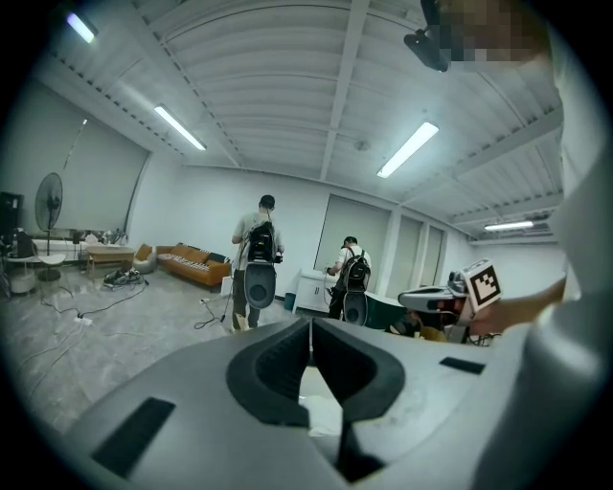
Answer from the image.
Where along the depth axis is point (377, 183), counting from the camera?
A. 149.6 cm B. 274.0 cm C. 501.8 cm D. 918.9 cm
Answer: B
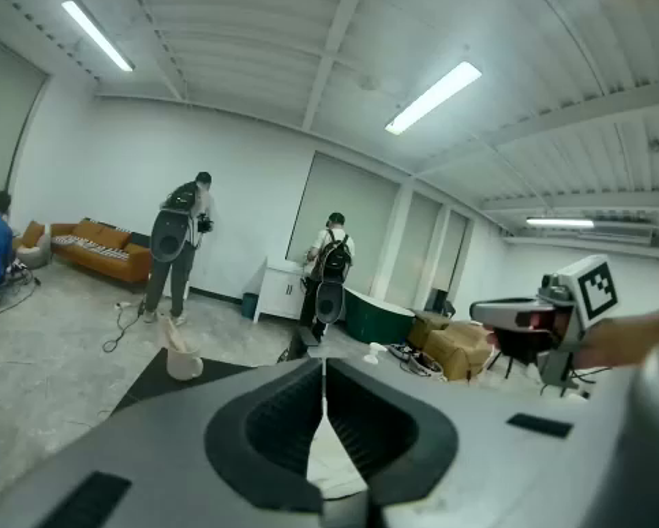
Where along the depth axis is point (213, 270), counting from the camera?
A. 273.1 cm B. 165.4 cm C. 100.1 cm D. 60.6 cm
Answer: A
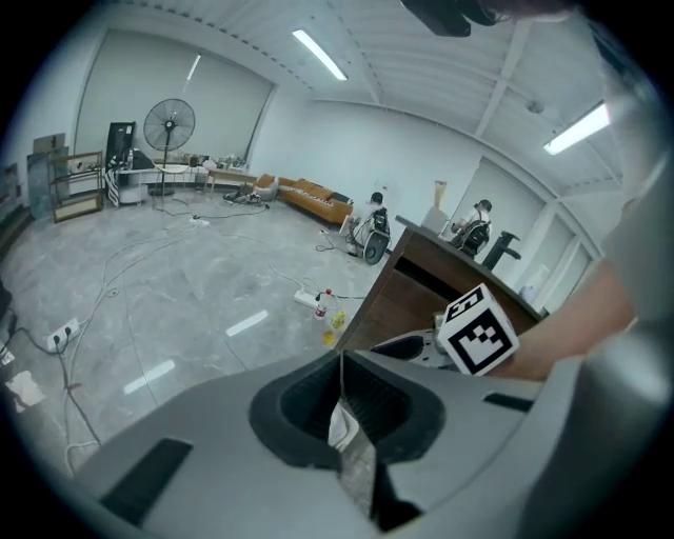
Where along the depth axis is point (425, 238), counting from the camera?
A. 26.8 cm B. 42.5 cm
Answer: A
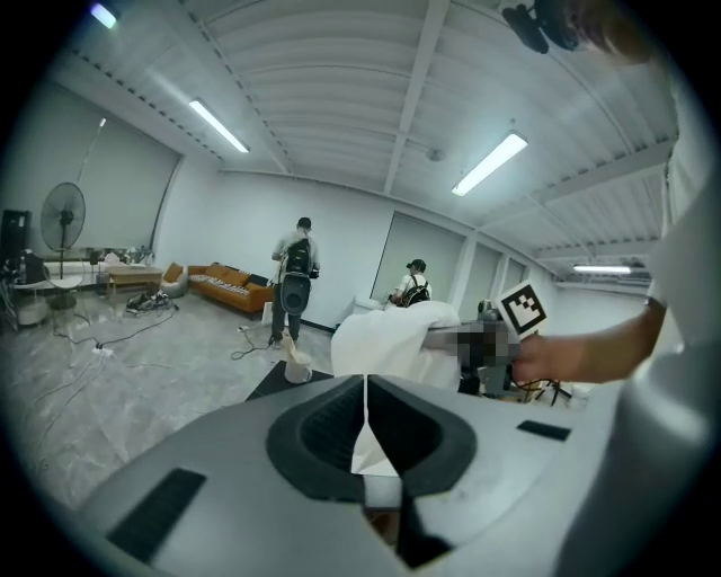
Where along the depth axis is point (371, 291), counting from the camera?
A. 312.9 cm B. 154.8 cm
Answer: A
